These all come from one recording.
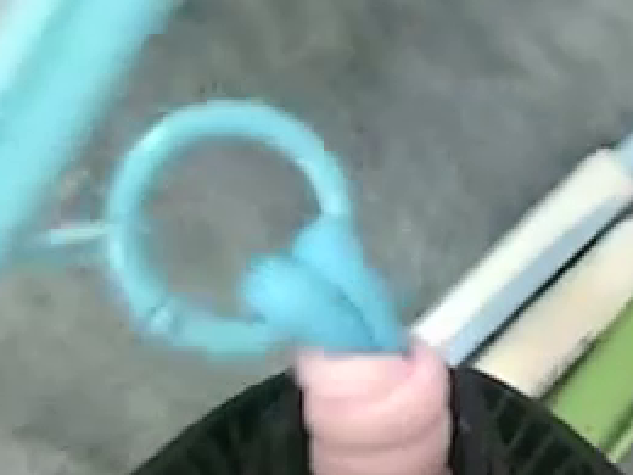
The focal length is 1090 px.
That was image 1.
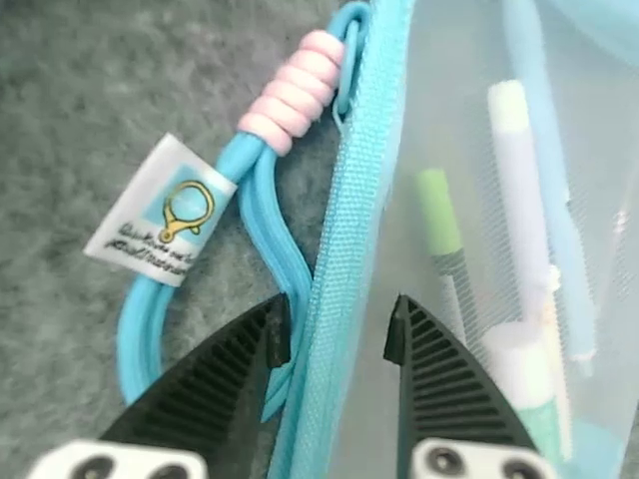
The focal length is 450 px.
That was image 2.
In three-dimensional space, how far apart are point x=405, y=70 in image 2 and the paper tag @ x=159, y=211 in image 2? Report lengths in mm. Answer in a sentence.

From point x=405, y=70 in image 2 to the paper tag @ x=159, y=211 in image 2 it is 83 millimeters.

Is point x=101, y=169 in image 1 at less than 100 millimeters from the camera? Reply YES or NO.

NO.

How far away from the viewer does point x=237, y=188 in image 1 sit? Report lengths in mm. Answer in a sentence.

In camera coordinates, point x=237, y=188 in image 1 has a depth of 188 millimeters.

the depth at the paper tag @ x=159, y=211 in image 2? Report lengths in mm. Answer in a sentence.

The distance between the lens and the paper tag @ x=159, y=211 in image 2 is 108 millimeters.

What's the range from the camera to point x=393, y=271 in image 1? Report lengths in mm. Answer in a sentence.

Point x=393, y=271 in image 1 has a depth from the camera of 191 millimeters.

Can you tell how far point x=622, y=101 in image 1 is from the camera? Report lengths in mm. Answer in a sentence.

Measured from the camera, point x=622, y=101 in image 1 is 188 millimeters away.

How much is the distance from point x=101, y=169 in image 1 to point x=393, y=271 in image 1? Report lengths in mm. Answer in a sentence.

Between point x=101, y=169 in image 1 and point x=393, y=271 in image 1, the distance is 51 millimeters.

